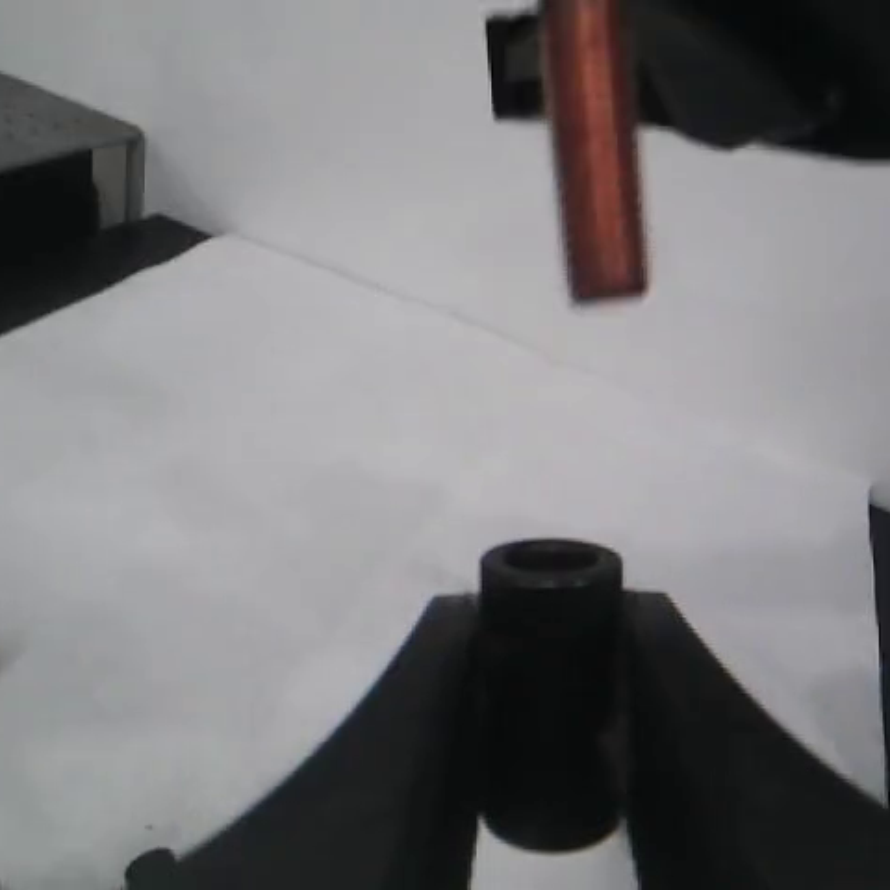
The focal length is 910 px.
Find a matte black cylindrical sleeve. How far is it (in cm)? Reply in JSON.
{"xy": [549, 716], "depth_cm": 10.4}
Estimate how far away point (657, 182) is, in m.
0.617
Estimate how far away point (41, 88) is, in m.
0.737
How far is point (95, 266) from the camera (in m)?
0.669
